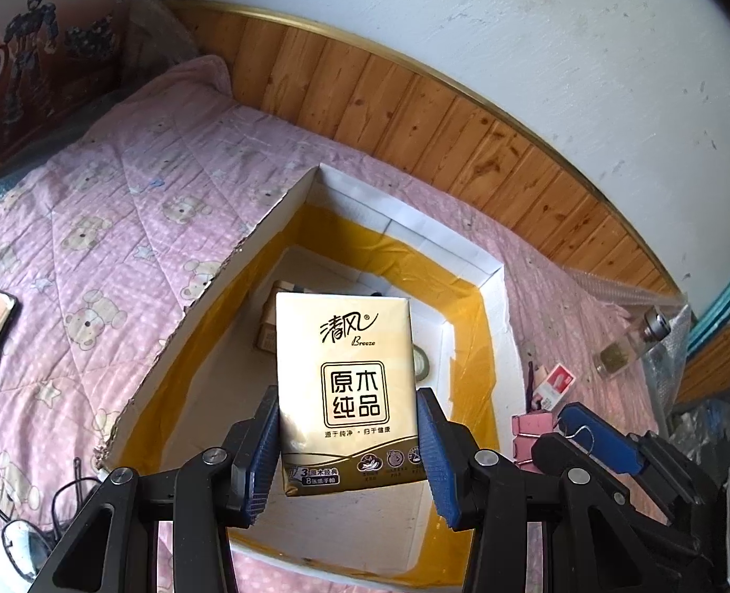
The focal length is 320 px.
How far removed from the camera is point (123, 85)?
0.470m

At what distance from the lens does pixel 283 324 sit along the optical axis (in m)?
0.113

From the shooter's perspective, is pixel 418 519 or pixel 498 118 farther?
pixel 498 118

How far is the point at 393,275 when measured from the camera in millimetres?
369

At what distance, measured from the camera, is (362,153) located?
636 millimetres

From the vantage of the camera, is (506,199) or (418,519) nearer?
(418,519)

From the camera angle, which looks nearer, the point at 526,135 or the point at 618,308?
the point at 526,135

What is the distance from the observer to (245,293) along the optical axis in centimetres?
25.6

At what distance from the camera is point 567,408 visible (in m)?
0.144

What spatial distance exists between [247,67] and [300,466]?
0.731 metres

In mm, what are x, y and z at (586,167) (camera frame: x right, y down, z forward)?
(493, -289, 558)

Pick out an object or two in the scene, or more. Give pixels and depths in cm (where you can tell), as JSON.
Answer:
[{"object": "gold tissue pack", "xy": [348, 381], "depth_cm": 10.9}, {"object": "glass bottle", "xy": [631, 344]}]

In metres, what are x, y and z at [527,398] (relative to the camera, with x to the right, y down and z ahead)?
(0.216, 0.132, 0.375)

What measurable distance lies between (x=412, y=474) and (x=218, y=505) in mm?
70

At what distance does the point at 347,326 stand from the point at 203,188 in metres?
0.376

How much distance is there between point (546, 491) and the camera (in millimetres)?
64

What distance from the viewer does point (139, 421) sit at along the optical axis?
0.128 metres

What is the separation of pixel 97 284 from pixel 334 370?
0.943 ft
